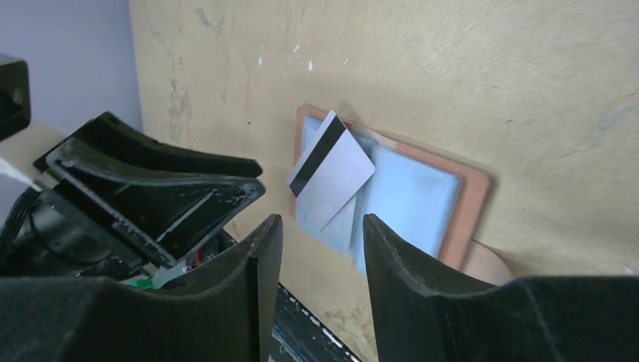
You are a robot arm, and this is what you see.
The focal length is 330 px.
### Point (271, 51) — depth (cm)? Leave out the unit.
28.5

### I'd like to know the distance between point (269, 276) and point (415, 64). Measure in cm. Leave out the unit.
14.6

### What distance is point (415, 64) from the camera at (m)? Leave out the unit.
0.189

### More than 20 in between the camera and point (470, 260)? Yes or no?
No

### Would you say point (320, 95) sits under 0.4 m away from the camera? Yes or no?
Yes

